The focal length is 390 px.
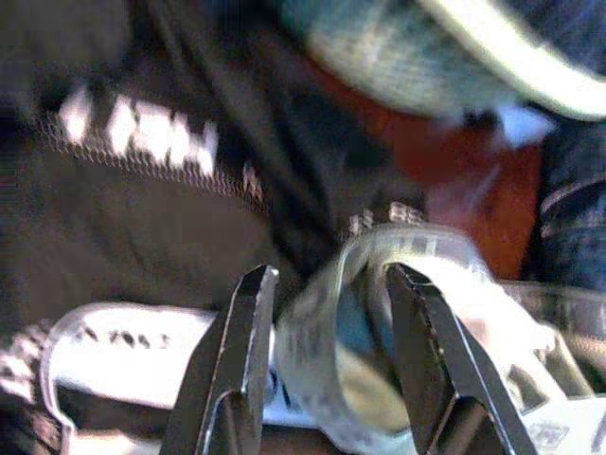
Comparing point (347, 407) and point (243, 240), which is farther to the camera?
point (243, 240)

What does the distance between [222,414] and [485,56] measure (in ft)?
0.537

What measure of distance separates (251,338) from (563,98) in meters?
0.172

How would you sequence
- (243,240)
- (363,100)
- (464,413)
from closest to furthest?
(464,413), (243,240), (363,100)

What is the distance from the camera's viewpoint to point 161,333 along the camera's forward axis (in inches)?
5.16

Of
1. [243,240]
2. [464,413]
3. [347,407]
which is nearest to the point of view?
[464,413]

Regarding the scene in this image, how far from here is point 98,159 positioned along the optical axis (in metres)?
0.136

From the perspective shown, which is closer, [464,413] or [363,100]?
[464,413]

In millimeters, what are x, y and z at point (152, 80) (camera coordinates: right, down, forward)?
(-60, -58, 152)

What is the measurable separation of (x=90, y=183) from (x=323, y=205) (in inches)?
3.55

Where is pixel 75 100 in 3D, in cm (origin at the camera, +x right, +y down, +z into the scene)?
(-8.1, -4.4, 13.6)

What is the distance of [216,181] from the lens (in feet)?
0.518

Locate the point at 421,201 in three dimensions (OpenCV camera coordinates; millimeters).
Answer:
(61, -13, 205)

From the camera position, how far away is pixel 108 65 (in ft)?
0.461

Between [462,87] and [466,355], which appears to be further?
[462,87]

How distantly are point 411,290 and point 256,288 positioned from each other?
0.036 m

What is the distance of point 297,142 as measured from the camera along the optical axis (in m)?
0.170

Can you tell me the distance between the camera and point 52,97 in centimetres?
13.1

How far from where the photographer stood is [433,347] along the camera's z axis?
0.075 metres

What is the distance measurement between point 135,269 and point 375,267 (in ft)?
0.269

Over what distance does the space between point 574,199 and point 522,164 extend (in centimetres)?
4.8

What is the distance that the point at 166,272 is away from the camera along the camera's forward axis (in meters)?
0.139

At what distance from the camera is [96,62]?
0.136m
